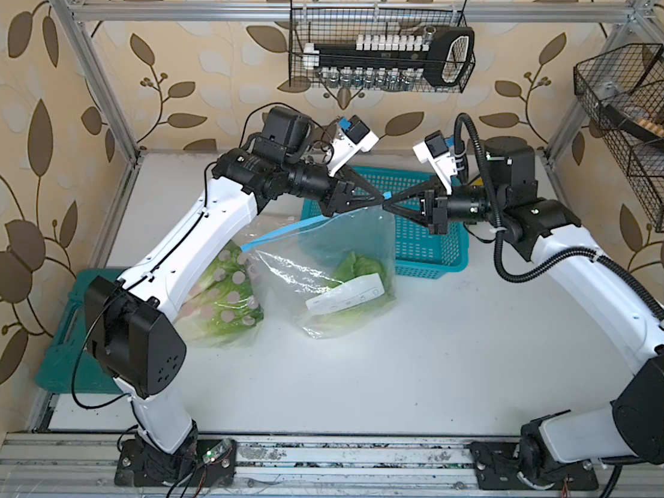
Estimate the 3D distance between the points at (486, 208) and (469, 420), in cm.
41.8
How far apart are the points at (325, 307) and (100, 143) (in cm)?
76.3
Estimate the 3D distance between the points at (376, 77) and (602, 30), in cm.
53.5
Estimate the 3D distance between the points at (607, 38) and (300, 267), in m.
0.865
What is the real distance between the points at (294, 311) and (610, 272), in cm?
46.4
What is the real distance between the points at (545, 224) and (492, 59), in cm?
60.4
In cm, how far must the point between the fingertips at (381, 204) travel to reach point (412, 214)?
5.2
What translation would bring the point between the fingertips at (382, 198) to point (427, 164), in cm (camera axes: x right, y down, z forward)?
6.0, -5.0, -5.2
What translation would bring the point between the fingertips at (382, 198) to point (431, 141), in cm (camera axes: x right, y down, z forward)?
6.3, -8.4, -6.0
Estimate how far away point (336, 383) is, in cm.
85.1
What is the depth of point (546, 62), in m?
1.042
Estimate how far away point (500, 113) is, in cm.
115.2
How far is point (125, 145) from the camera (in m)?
1.228
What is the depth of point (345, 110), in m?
1.161
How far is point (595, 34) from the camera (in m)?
0.990
